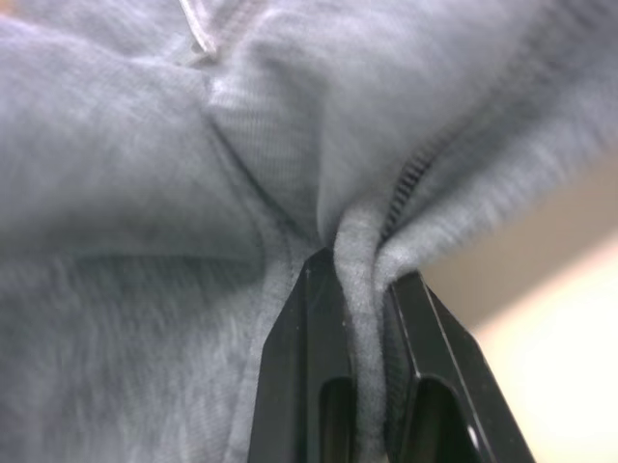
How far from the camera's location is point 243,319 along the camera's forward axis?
8.6 cm

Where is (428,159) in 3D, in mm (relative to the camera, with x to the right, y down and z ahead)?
(22, -14, 71)

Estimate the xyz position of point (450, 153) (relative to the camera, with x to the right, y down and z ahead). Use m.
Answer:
(0.026, -0.015, 0.070)

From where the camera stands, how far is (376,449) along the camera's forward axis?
6.6 cm

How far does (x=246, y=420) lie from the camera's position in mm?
74

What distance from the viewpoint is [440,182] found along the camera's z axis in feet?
0.235

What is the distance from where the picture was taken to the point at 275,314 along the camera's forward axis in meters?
0.085

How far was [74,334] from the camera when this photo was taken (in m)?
0.084

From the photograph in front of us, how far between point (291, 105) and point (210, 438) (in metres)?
0.068

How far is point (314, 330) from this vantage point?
6.4 cm

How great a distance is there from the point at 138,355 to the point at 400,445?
58 mm

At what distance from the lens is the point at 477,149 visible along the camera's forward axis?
2.67 inches

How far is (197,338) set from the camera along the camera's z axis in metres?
0.086

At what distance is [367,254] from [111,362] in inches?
2.39

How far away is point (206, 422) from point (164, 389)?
0.013 meters

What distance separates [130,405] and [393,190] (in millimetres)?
72

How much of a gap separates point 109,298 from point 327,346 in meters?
0.053

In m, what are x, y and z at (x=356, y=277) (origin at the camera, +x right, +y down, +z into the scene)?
(0.009, 0.008, 0.071)
